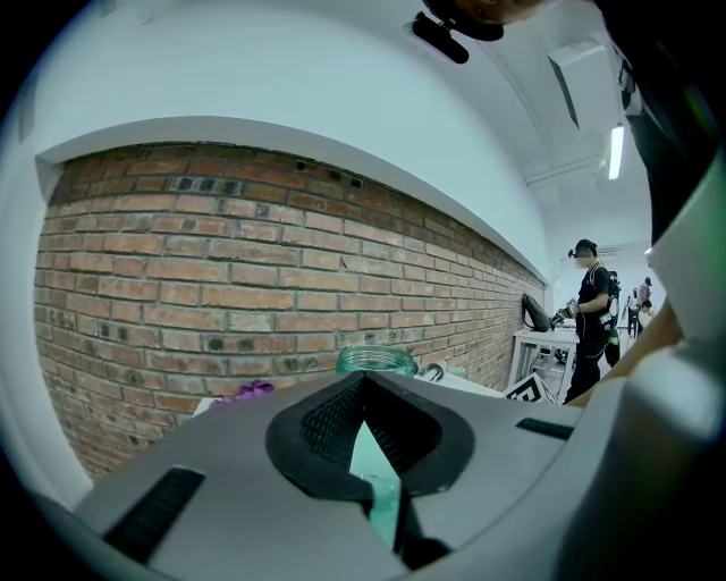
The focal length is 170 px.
**Question:** What depth would a depth sensor at the camera report for the point at (440, 203) in cm?
**Answer:** About 61.5 centimeters

**Question:** What depth would a depth sensor at the camera report for the point at (345, 176) in cm?
**Answer:** About 51.8 centimeters

**Question:** What depth would a depth sensor at the camera report for the point at (241, 213) in cm?
**Answer:** About 37.3 centimeters

**Question:** What depth would a depth sensor at the camera report for the point at (456, 258) in cm?
**Answer:** About 79.4 centimeters

**Question:** What depth would a depth sensor at the camera report for the point at (484, 338) in cm?
**Answer:** About 94.3 centimeters

**Question:** What depth would a depth sensor at the camera report for the point at (297, 372) in cm?
**Answer:** About 43.0 centimeters

